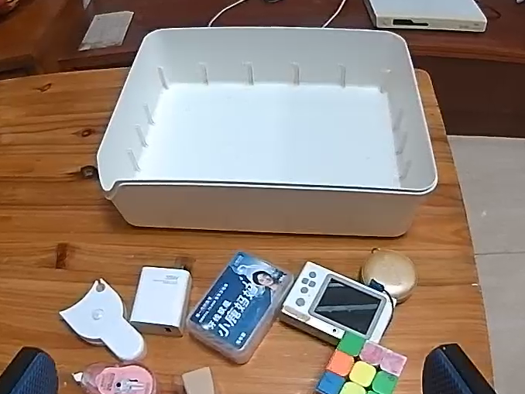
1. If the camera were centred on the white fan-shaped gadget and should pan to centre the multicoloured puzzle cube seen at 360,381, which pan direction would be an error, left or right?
left
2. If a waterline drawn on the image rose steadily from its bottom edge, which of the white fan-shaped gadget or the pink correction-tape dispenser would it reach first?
the pink correction-tape dispenser
